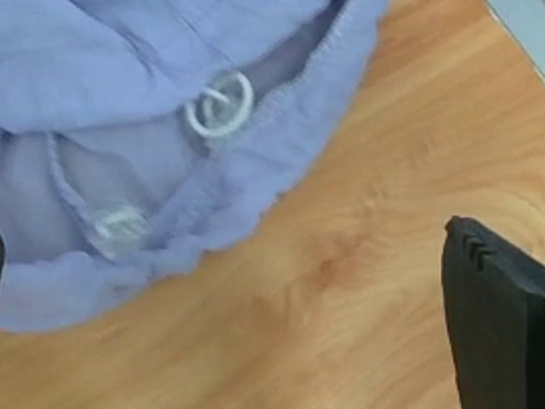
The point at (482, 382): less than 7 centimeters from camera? No
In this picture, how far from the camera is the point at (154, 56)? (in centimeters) 23.7 centimeters
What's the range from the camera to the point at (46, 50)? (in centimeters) 22.6 centimeters
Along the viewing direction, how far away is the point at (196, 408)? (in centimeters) 23.6 centimeters
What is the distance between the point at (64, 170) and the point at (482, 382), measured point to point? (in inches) 5.7 inches
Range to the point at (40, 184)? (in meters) 0.237 meters
